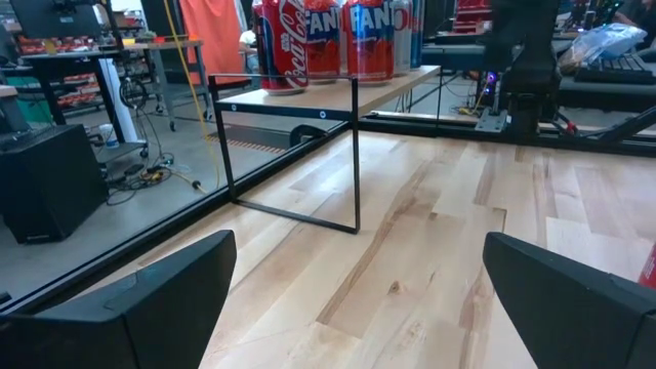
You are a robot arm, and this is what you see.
1. Given point [79, 200] and point [277, 281], return the one farther from the camera.
a. point [277, 281]
b. point [79, 200]
b.
2. Point [479, 205] and point [134, 55]: which is further from the camera?
a. point [134, 55]
b. point [479, 205]
a.
3. Point [277, 281] is how far from point [283, 298]?
a. 2.6 cm
b. 1.5 cm
c. 4.4 cm
a.
4. Could you work out the distance between point [201, 220] and point [329, 172]?
a. 10.2 cm
b. 4.7 cm
c. 22.2 cm
c.
5. How much further away from here is point [201, 220] than point [283, 298]?
a. 22.1 cm
b. 13.8 cm
b.
6. Work out how far point [79, 200] is from point [479, 205].
a. 531.3 cm
b. 252.9 cm
c. 366.6 cm
b.
